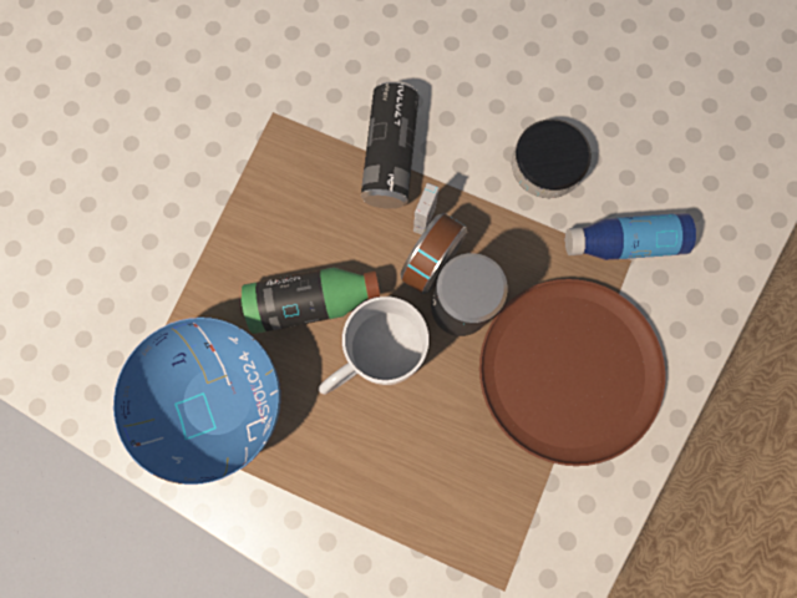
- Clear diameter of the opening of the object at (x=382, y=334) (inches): 3
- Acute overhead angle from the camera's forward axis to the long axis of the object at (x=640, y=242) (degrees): 87
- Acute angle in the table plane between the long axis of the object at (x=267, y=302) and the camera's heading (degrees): 80
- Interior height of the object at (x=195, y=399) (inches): 3
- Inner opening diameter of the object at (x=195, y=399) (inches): 6
